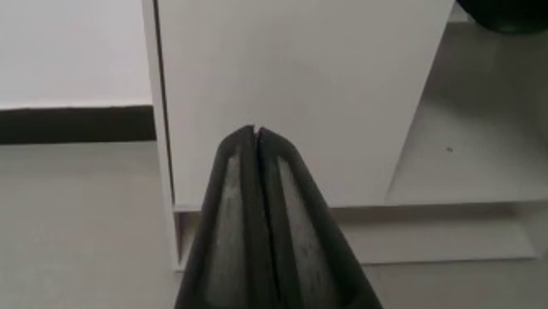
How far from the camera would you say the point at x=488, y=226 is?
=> Depth: 28.4 inches.
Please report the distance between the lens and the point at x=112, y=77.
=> Roughly 28.7 inches from the viewpoint.
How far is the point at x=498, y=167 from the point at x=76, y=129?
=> About 22.3 inches apart.
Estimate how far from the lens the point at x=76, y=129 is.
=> It's 30.5 inches away.
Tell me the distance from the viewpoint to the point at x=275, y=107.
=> I'd say 18.6 inches.
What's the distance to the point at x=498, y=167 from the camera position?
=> It's roughly 25.9 inches from the lens.
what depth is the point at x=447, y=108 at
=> Estimated at 28.4 inches.
